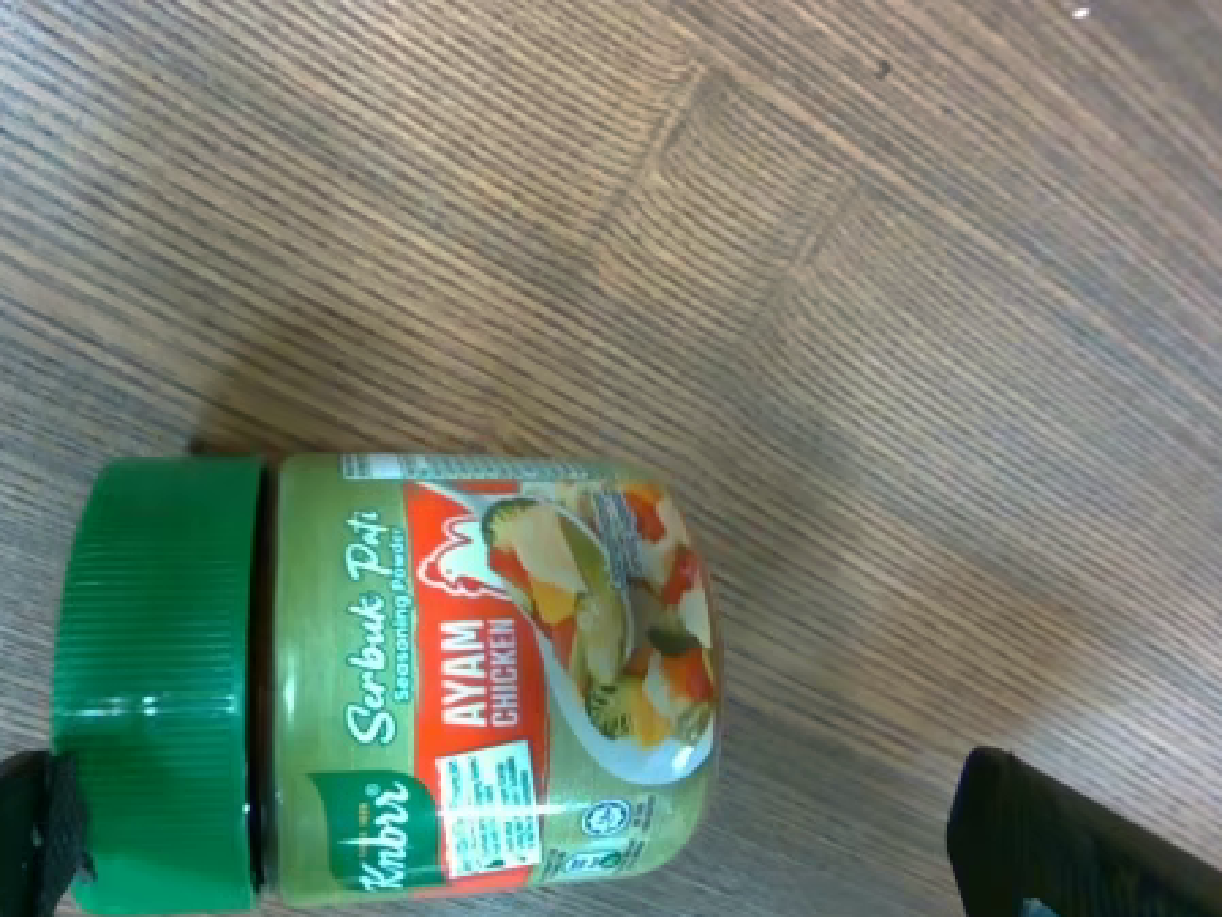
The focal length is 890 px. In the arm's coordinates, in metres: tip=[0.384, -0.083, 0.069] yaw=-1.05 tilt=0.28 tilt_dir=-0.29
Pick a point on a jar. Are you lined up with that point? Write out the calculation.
Jar: pixel (387, 673)
Spot straight below the gripper: (474, 708)
Gap right in the image ~ -0.011 m
Gap up in the image ~ 0.005 m
Image right, in the arm's axes = (cos(yaw), sin(yaw)) = (cos(-1.05), sin(-1.05)) = (0.498, -0.867)
Image up, in the arm's axes = (-sin(yaw), cos(yaw)) = (0.867, 0.498)
Move = gap right * image right + gap up * image up = -0.011 * (0.498, -0.867) + 0.005 * (0.867, 0.498) = (-0.001, 0.012) m
New position = tip + move = (0.384, -0.083) + (-0.001, 0.012) = (0.383, -0.071) m
Length of the move = sqrt((-0.001)**2 + 0.012**2) = 0.012 m
Lined up (within 0.02 m)? 0.012 < 0.02, so yes
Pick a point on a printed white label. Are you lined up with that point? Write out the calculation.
Printed white label: pixel (491, 774)
Spot straight below the gripper: (474, 708)
Gap right in the image ~ 0.002 m
Gap up in the image ~ -0.009 m
Image right, in the arm's axes = (cos(yaw), sin(yaw)) = (cos(-1.05), sin(-1.05)) = (0.498, -0.867)
Image up, in the arm's axes = (-sin(yaw), cos(yaw)) = (0.867, 0.498)
Move = gap right * image right + gap up * image up = 0.002 * (0.498, -0.867) + (-0.009) * (0.867, 0.498) = (-0.007, -0.006) m
New position = tip + move = (0.384, -0.083) + (-0.007, -0.006) = (0.377, -0.089) m
Length of the move = sqrt((-0.007)**2 + (-0.006)**2) = 0.009 m
Lined up (within 0.02 m)? 0.009 < 0.02, so yes
